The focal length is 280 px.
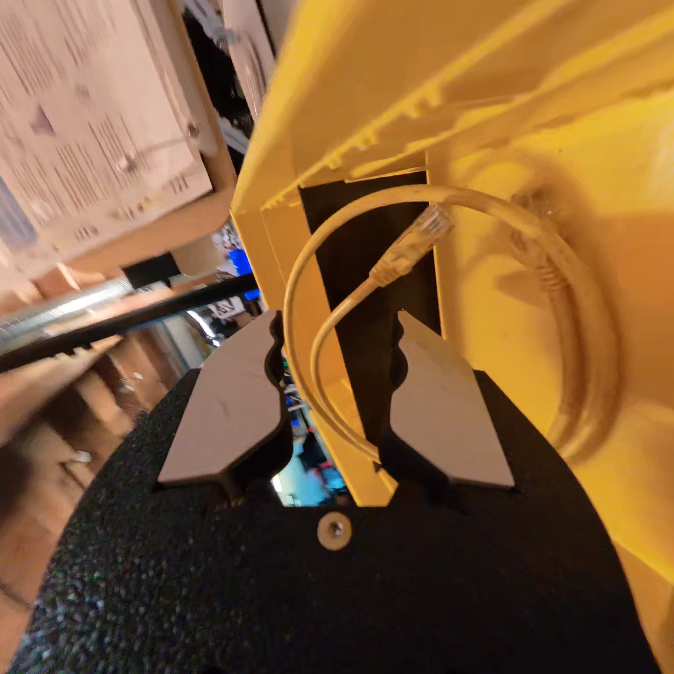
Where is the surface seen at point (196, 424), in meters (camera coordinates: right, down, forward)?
(-0.036, 0.022, 0.072)

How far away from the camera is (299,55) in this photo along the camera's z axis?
39 millimetres

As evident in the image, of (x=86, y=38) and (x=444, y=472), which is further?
(x=86, y=38)

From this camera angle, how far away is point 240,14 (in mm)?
320

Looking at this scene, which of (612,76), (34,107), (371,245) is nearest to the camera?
(612,76)

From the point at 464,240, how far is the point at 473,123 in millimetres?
81

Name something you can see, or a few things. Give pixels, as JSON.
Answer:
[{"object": "coiled yellow ethernet cord", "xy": [569, 321]}]

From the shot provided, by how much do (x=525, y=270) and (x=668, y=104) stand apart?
62 millimetres

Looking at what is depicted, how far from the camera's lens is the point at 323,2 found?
0.03 meters

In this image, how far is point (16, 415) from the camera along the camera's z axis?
7.514 ft

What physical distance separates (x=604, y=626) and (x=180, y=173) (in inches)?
13.87

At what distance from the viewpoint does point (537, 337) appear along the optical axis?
135 mm

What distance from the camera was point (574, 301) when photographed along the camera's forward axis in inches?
4.41

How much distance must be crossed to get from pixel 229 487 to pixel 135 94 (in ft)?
1.13

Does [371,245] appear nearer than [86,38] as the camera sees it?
Yes

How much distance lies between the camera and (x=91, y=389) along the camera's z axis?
4.33 meters

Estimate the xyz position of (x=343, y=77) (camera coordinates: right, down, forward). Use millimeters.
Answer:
(1, -39, 43)

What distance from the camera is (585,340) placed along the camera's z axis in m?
0.11
